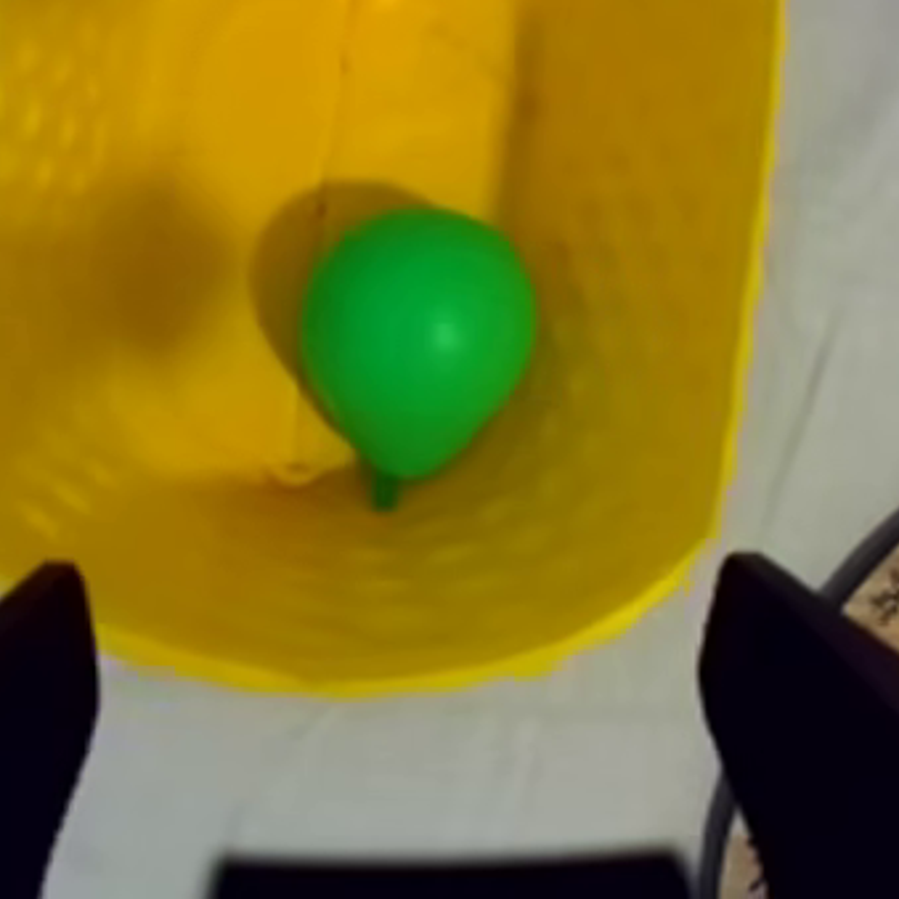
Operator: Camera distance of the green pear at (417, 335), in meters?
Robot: 0.267 m
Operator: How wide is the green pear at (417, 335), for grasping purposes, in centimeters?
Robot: 6.8 cm
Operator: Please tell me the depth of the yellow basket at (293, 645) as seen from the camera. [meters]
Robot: 0.231 m
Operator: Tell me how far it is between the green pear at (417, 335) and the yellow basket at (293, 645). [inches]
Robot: 3.4 in
